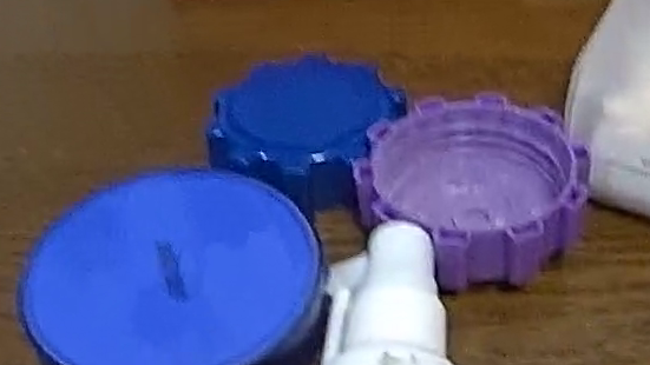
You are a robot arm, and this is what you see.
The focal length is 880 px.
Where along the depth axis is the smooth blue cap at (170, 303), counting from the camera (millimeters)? Approx. 175 mm
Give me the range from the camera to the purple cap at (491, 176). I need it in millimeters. Approx. 197 mm
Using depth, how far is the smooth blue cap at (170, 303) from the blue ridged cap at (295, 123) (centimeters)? Approx. 6.5 cm
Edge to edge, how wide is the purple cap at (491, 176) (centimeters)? Approx. 5.1 cm
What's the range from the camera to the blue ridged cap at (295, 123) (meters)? Approx. 0.220 m
